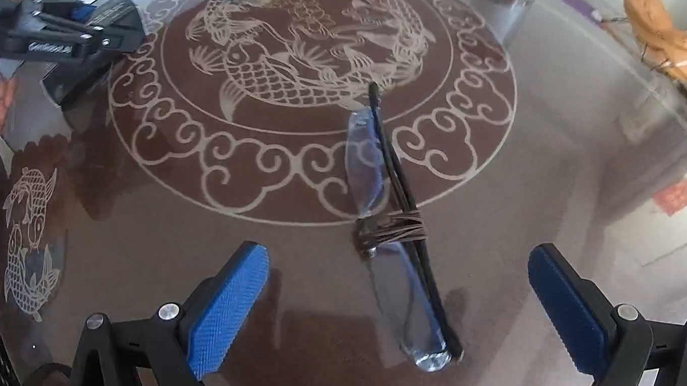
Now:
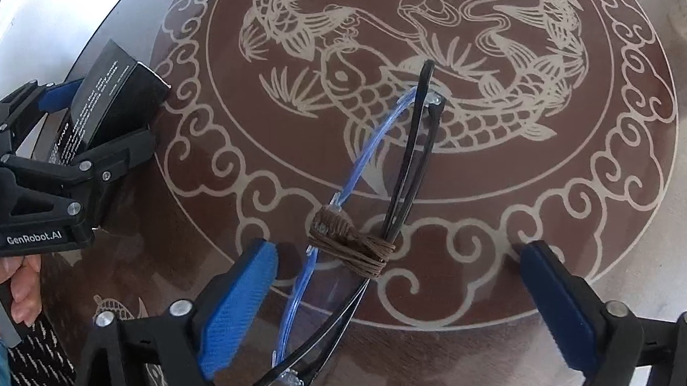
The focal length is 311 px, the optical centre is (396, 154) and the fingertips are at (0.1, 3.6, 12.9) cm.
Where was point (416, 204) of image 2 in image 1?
[248, 129]
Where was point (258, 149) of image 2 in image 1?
[171, 86]
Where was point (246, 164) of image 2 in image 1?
[160, 93]
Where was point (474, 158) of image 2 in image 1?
[296, 111]
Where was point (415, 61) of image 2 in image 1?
[284, 54]
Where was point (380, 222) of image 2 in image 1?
[220, 135]
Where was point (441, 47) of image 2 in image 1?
[304, 49]
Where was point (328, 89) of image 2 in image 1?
[225, 62]
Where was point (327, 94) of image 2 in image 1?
[223, 64]
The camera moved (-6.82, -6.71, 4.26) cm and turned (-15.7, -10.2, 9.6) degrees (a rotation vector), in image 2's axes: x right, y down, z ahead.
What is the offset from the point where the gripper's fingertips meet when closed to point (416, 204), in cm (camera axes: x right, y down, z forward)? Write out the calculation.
Same point in image 1: (248, 129)
Lens distortion: small
Without the rotation = (248, 129) rotated by (15.7, 10.2, -9.6) degrees = (297, 65)
Disparity in y = 65 - 204 = -139 px
Pixels from centre = 65 - 154 = -89 px
Depth = (focal length * move down - pixels from centre * move ahead) / disparity = (311 * (-6.71) - (-89) * 4.26) / (-139) = (-2086.81 - (-379.14)) / (-139) = -1707.67 / (-139) = 12.3 cm
Right of the camera = (x - centre x) * depth / focal length = (416 - 396) * 12.3 / 311 = 0.8 cm
Down from the camera = (y - centre y) * depth / focal length = (204 - 154) * 12.3 / 311 = 2.0 cm
Offset = (right, down, depth) - fingertips = (0.8, 2.0, 12.3) - (0.1, 3.6, 12.9) = (0.7, -1.6, -0.6) cm
Would the fingertips close on that exact spot? maybe
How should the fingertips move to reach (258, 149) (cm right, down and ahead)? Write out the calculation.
Same point in image 1: (171, 86)
Lens distortion: noticeable, but triangulation still works here
Without the rotation = (171, 86) rotated by (15.7, 10.2, -9.6) degrees = (218, 37)
Disparity in y = 37 - 149 = -112 px
Pixels from centre = 37 - 154 = -117 px
Depth = (focal length * move down - pixels from centre * move ahead) / disparity = (311 * (-6.71) - (-117) * 4.26) / (-112) = (-2086.81 - (-498.42)) / (-112) = -1588.39 / (-112) = 14.2 cm
Right of the camera ~ -6.8 cm
Down from the camera ~ -0.3 cm
Offset = (right, down, depth) - fingertips = (-6.8, -0.3, 14.2) - (0.1, 3.6, 12.9) = (-6.9, -3.9, 1.3) cm
Would the fingertips close on that exact spot? no
